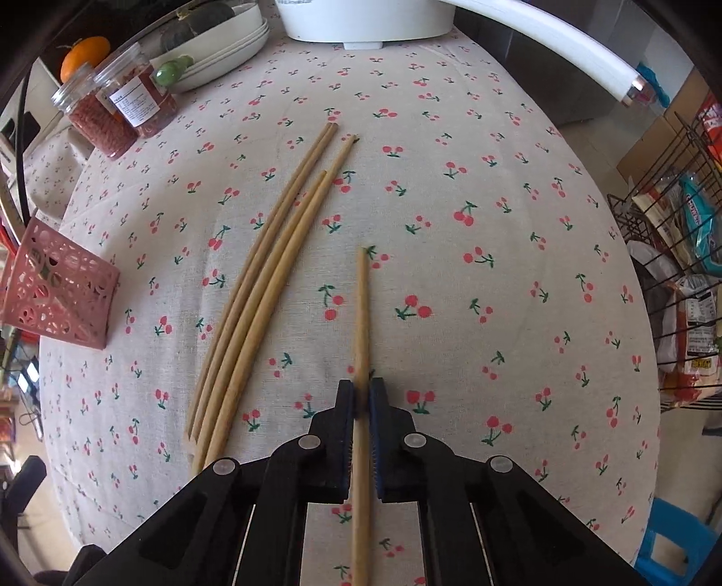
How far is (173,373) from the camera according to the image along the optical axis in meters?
0.14

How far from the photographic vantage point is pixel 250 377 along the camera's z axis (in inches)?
5.16

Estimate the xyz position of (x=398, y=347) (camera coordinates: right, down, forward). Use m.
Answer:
(0.017, 0.014, 0.130)

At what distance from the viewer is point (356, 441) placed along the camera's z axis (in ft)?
0.40

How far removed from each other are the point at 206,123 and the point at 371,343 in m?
0.25

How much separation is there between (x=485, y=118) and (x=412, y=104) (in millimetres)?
59

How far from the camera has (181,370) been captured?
0.14 meters

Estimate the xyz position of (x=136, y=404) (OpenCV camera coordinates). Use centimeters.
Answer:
(-14.9, 5.8, 13.1)

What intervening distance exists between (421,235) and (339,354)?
7.6cm

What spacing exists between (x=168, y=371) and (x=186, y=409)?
2.7cm

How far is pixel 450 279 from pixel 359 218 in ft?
0.20

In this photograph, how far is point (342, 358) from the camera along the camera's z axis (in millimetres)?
131

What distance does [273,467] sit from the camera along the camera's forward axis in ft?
0.22

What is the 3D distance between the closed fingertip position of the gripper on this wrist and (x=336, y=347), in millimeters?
26

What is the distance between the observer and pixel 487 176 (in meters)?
0.15

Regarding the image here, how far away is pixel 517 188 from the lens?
0.15 meters

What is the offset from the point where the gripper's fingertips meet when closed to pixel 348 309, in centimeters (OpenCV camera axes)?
(-0.8, -4.0, 0.7)

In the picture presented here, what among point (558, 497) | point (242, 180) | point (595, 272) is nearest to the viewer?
point (558, 497)

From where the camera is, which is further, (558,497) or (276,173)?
(276,173)

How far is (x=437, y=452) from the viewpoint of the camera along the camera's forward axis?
2.86 inches

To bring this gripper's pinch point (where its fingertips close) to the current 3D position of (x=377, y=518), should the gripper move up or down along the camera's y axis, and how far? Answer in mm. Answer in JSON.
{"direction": "down", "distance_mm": 62}

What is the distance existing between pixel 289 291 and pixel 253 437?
0.08 metres

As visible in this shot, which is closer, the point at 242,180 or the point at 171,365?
the point at 171,365

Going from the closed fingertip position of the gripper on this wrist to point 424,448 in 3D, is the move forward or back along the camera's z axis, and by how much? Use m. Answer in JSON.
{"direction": "back", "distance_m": 0.054}

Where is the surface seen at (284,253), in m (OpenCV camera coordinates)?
(-0.042, -0.034, 0.143)

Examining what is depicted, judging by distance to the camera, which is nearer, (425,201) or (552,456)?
(552,456)

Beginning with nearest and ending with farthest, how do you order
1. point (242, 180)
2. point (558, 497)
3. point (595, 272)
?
point (558, 497) → point (595, 272) → point (242, 180)
